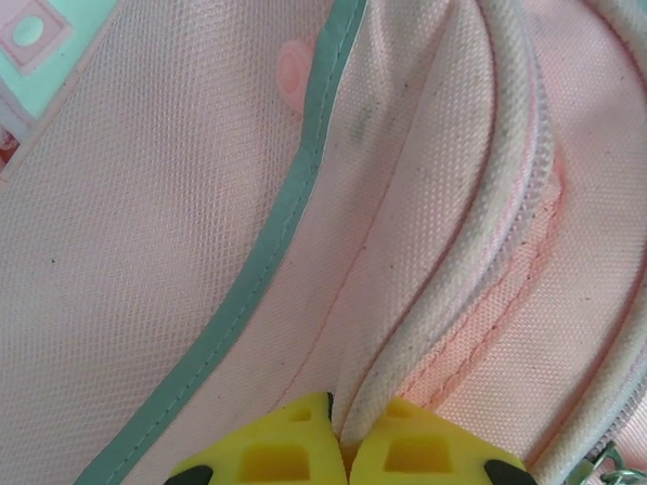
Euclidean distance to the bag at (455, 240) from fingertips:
1.8 in
